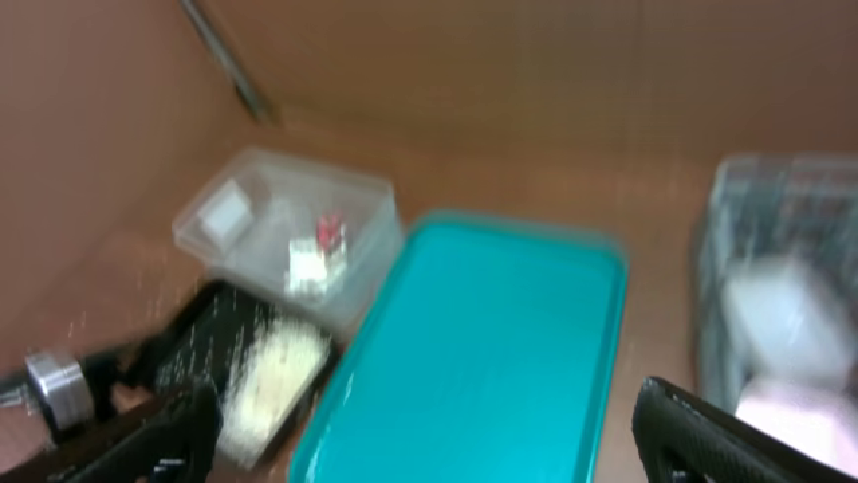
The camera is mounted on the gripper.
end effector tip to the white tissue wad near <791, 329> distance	16.6 inches.
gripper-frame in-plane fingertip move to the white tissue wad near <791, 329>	Right by 12.4 inches, then down by 6.1 inches.
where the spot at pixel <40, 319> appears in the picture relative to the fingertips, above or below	Above.
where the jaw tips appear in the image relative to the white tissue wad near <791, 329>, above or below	Below.
